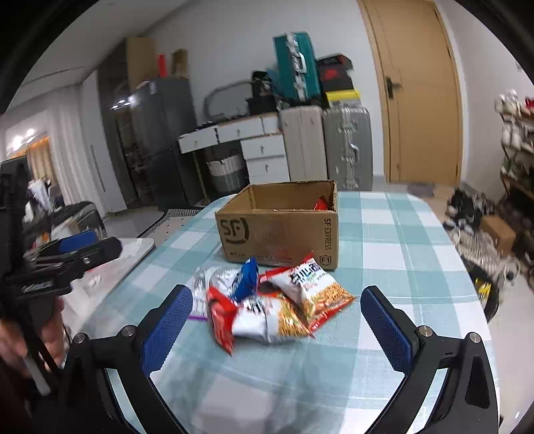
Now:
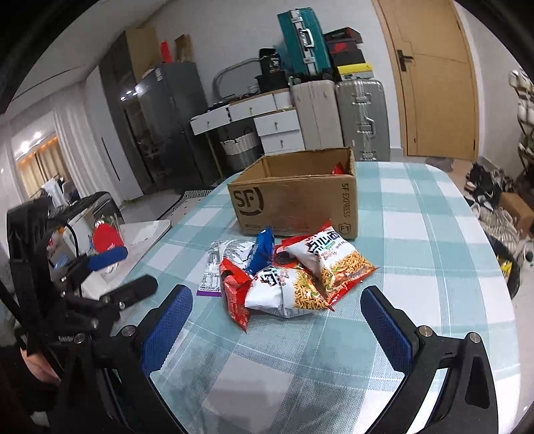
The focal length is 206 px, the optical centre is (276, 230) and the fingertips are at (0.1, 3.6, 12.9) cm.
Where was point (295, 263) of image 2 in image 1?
[278, 293]
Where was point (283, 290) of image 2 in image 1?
[267, 319]
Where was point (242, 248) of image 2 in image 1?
[227, 276]
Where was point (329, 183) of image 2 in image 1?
[312, 218]
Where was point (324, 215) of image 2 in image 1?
[306, 247]
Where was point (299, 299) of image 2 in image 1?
[282, 326]
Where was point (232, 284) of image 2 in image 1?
[218, 312]
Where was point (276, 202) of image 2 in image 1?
[261, 233]
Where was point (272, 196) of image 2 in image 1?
[258, 227]
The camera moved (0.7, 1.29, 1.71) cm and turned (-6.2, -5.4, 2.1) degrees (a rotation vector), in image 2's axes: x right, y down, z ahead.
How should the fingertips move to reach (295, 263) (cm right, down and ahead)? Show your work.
In image 1: (278, 293)
Lens distortion: small
Corrected for the turn = (278, 293) rotated by (6.2, 5.4, -2.1) degrees = (299, 269)
Parallax in y = 269 − 263 = 6 px, too small to triangulate
Depth ≈ 27.7 cm
Right of the camera = (x − centre x) × depth / focal length = (295 − 276) × 27.7 / 206 = 2.6 cm
Down from the camera = (y − centre y) × depth / focal length = (263 − 230) × 27.7 / 206 = 4.4 cm
Offset = (right, down, depth) − fingertips = (2.6, 4.4, 27.7) − (0.1, 3.6, 12.9) = (2.5, 0.8, 14.8) cm
Would closing now pinch that exact spot? no
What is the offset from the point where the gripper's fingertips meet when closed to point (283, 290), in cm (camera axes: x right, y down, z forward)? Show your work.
In image 1: (267, 319)
Lens distortion: small
Corrected for the turn = (267, 319) rotated by (6.2, 5.4, -2.1) degrees = (289, 294)
Parallax in x = 289 − 283 = 6 px, too small to triangulate
Depth ≈ 21.8 cm
Right of the camera ≈ 0.7 cm
Down from the camera ≈ 6.5 cm
Offset = (right, down, depth) − fingertips = (0.7, 6.5, 21.8) − (0.1, 3.6, 12.9) = (0.6, 2.9, 8.9) cm
Would closing now pinch that exact spot? no
